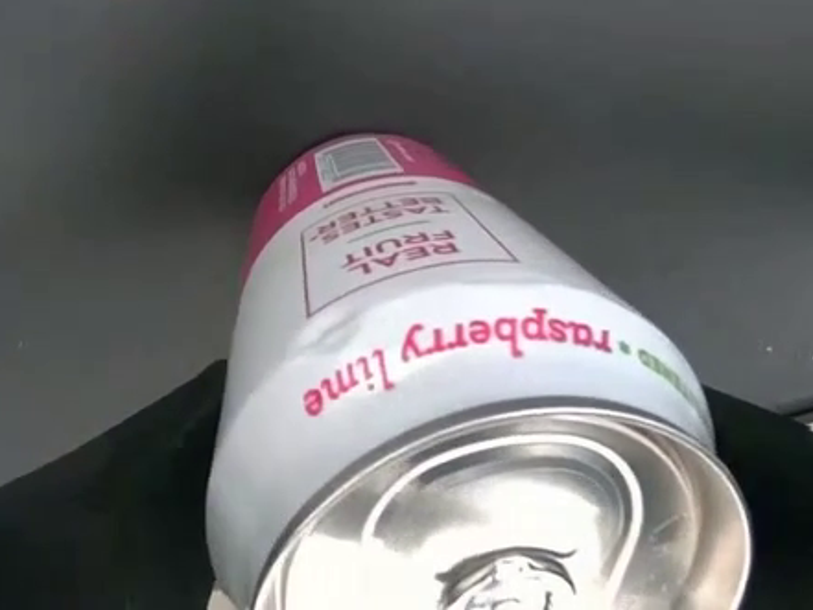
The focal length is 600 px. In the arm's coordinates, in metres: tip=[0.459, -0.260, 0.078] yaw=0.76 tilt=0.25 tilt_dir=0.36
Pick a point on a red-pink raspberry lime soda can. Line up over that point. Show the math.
Red-pink raspberry lime soda can: pixel (467, 461)
Where the gripper would land: (434, 388)
Gap right in the picture ≈ -0.010 m (measured in the arm's xy plane; from this camera angle, the point appears right of the landing spot)
Gap up in the picture ≈ 0.020 m (measured in the arm's xy plane; from this camera angle, the point appears below the landing spot)
Picture right, in the arm's axes = (cos(yaw), sin(yaw)) = (cos(0.76), sin(0.76)) = (0.725, 0.689)
Picture up, in the arm's axes = (-sin(yaw), cos(yaw)) = (-0.689, 0.725)
Move = gap right × picture right + gap up × picture up = -0.010 × (0.725, 0.689) + 0.020 × (-0.689, 0.725) = (-0.021, 0.008) m
New position = tip + move = (0.459, -0.260) + (-0.021, 0.008) = (0.438, -0.252) m
Length of the move = √((-0.021)² + 0.008²) = 0.022 m
Lined up before moving (within 0.02 m)? 0.022 ≥ 0.02, so no
